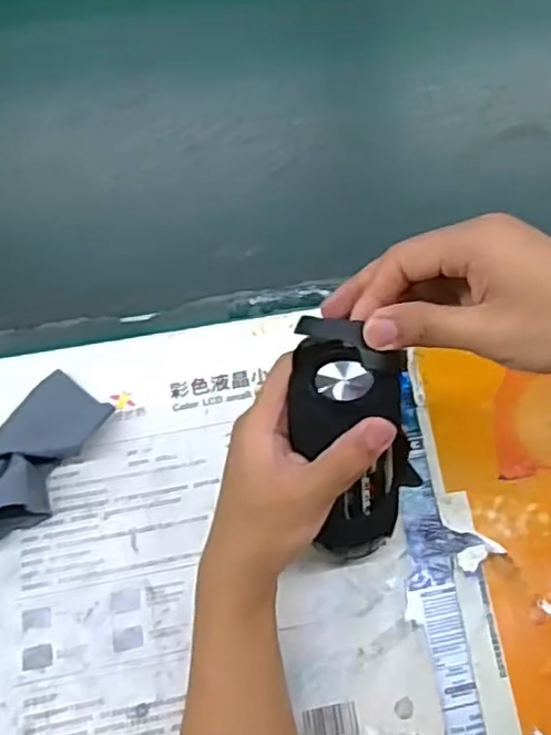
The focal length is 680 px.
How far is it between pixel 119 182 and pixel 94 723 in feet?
1.631

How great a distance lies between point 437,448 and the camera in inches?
19.76

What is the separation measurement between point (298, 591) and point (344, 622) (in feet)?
0.125

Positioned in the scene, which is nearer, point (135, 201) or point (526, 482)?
point (526, 482)

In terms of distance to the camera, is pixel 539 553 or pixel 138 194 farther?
pixel 138 194

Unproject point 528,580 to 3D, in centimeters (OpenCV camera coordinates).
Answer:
(18.3, 15.3, 45.7)

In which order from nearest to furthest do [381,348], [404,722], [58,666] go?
1. [381,348]
2. [404,722]
3. [58,666]

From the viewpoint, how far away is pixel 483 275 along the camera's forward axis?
330mm

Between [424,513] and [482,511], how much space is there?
4.4 centimetres

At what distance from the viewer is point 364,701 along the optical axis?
1.448ft

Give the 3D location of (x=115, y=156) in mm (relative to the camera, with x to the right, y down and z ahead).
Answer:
(-154, -213, 743)

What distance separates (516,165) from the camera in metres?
0.705

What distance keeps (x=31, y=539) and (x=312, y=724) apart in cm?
23.6

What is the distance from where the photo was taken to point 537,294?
1.050 ft

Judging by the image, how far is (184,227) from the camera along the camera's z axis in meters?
0.680

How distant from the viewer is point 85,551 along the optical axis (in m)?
0.507

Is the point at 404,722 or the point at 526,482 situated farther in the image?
the point at 526,482

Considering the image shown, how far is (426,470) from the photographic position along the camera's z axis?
498mm

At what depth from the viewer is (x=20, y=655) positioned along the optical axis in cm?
48.6

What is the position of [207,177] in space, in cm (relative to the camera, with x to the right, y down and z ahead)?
(-5.9, -18.7, 70.7)

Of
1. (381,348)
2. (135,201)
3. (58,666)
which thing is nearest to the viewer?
(381,348)

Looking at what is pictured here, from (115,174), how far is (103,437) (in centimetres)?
31.6

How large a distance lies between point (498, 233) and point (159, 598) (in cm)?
34.0
